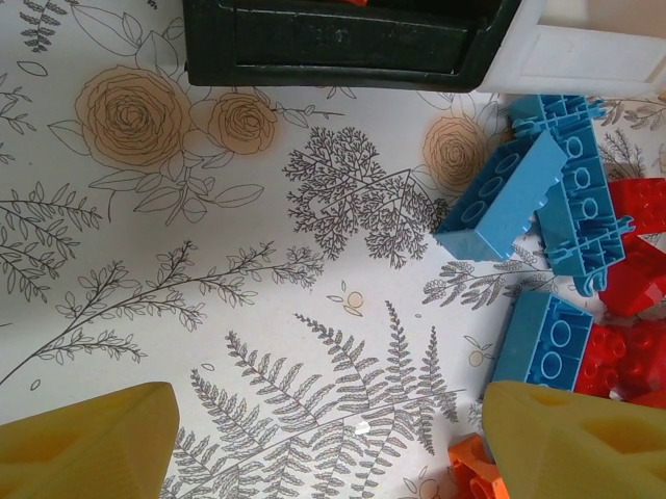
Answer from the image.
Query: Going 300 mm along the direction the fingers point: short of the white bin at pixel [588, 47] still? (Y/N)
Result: N
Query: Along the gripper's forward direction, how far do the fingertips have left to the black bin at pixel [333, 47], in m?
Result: About 0.091 m, forward only.
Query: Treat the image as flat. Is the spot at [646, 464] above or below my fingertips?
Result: In the image, the spot at [646, 464] is below the fingertips.
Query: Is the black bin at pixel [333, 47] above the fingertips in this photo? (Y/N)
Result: Y.
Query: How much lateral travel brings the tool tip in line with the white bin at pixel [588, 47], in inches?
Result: Something like 4.4 in right.
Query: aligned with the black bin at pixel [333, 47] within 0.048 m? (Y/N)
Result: N
